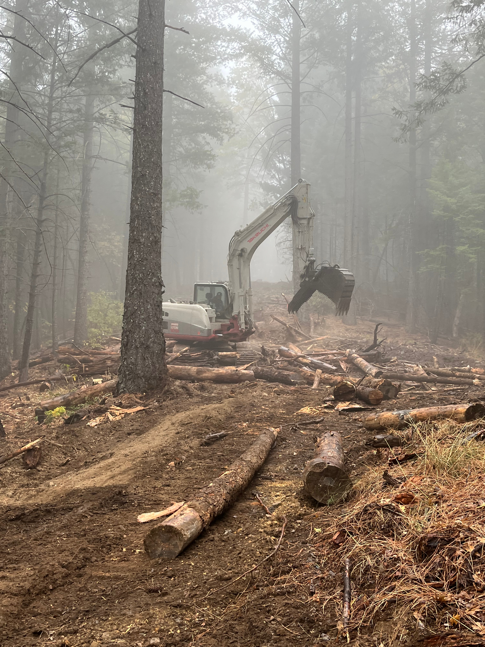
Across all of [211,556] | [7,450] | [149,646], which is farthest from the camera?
[7,450]

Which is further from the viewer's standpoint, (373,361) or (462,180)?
(462,180)

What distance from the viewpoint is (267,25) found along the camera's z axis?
24.5 m

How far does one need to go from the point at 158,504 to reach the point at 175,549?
3.67 ft

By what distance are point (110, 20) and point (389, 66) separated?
16.9 m

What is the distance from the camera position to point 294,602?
9.61 ft

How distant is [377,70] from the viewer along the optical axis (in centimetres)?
3147

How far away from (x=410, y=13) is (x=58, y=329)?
83.1 ft

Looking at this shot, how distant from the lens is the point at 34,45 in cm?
1477

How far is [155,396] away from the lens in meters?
9.15

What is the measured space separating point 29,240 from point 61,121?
5.36 meters

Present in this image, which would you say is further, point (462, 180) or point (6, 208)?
point (462, 180)

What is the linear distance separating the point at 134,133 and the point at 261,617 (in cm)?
892

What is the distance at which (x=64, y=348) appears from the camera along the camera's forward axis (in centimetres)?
1444

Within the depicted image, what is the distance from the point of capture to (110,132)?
2647cm

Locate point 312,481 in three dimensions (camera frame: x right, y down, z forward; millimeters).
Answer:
(639, 1451, 4312)

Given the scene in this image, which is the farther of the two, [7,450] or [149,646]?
[7,450]

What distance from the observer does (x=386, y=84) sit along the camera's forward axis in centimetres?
3077

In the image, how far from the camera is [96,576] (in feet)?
11.1

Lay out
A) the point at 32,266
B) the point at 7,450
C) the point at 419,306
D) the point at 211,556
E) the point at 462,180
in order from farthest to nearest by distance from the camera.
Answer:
1. the point at 419,306
2. the point at 462,180
3. the point at 32,266
4. the point at 7,450
5. the point at 211,556

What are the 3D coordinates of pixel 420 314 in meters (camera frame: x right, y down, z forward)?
(9.33, -0.47, 24.53)

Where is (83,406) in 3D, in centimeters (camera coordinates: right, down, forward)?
(-314, 163, 929)

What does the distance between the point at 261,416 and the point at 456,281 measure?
19.9 meters
